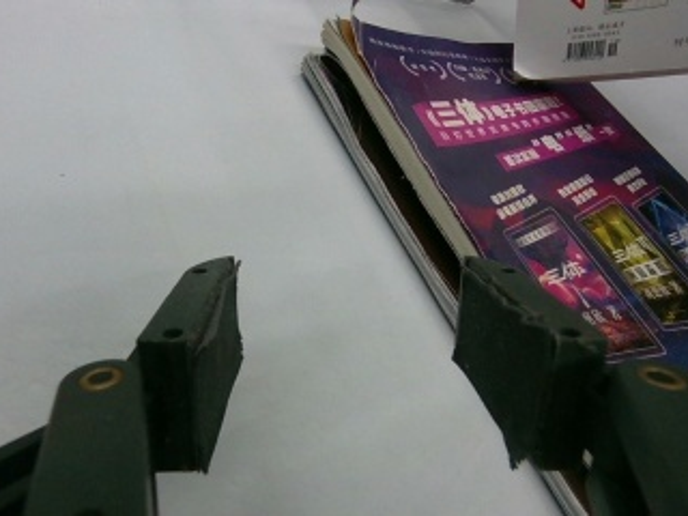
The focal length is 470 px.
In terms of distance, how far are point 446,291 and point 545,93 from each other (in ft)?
0.53

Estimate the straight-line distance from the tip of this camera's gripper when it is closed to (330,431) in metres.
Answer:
0.05

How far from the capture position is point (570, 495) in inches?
5.39

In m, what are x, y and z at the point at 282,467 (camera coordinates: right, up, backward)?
(-0.017, -0.058, -0.127)

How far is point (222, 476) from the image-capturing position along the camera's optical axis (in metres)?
0.12

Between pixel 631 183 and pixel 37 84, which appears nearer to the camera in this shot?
pixel 37 84

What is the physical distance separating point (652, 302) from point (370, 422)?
13.5 centimetres

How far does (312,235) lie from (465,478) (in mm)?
97

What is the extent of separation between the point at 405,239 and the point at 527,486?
9.5cm

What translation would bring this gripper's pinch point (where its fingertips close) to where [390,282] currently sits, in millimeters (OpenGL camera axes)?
(16, -2, -66)

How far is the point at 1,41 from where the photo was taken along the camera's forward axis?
17.2cm

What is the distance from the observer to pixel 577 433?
7.5cm

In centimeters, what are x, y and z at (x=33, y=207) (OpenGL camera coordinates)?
(-9.9, 1.6, -14.0)

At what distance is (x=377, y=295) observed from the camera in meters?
0.17

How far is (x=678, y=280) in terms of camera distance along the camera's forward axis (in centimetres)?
21.6

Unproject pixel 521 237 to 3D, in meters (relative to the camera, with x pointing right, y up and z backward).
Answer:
(0.070, 0.008, -0.191)

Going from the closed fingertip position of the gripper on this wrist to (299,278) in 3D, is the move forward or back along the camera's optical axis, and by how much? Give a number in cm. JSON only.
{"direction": "forward", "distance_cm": 5.1}

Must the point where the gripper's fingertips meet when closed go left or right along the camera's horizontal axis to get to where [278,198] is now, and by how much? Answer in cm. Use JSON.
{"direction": "left", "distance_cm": 2.7}

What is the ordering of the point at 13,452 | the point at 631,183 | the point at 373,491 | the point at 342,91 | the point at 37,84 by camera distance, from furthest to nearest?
the point at 631,183
the point at 342,91
the point at 37,84
the point at 373,491
the point at 13,452

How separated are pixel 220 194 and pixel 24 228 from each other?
0.07 m

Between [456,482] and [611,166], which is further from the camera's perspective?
[611,166]

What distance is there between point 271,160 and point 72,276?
9.0 centimetres

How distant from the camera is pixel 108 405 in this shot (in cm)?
5.9

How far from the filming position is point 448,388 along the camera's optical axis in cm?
16.4

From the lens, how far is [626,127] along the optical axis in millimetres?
287

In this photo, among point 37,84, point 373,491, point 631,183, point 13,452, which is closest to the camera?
point 13,452
